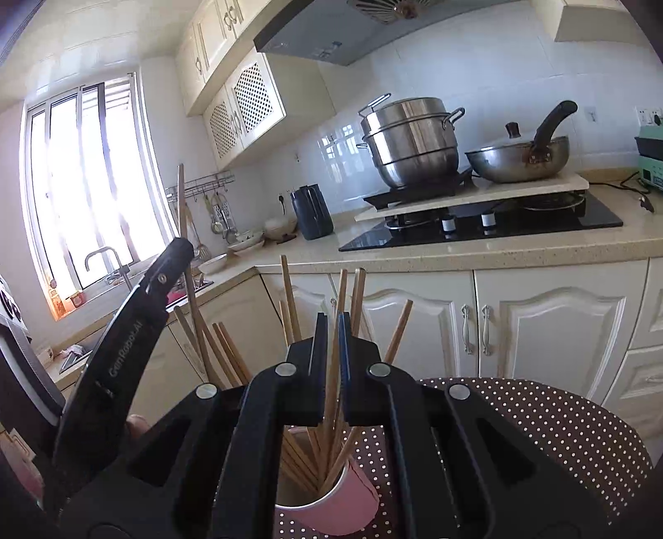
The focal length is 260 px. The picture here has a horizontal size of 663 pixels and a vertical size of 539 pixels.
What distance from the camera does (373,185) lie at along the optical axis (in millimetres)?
1217

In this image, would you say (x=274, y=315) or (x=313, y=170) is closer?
(x=274, y=315)

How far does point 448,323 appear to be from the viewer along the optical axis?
1.791 ft

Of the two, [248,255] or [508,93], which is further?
[248,255]

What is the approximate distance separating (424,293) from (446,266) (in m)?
0.098

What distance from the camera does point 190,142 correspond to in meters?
1.326

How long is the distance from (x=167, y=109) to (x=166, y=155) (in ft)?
1.122

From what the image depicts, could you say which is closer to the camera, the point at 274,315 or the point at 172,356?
the point at 172,356

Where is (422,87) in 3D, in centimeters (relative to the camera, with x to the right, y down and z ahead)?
(36.3, -68.7, 83.7)

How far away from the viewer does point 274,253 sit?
3.769 ft

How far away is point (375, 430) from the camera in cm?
26.0

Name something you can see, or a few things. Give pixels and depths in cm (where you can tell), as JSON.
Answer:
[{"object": "hob", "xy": [518, 224], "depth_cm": 47.1}, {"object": "black jug", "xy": [311, 212], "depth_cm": 108.3}, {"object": "round brown polka-dot table", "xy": [539, 431]}, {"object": "steel pot", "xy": [410, 141], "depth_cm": 63.0}, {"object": "pink cup", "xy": [348, 508]}]

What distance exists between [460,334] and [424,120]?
0.562 metres

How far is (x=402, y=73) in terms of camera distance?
0.853 metres

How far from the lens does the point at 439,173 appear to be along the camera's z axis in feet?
2.150

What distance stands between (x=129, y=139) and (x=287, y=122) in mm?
1092

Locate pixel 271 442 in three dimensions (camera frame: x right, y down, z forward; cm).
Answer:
(-1.5, 4.6, 5.0)

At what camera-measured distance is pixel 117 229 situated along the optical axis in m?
1.086
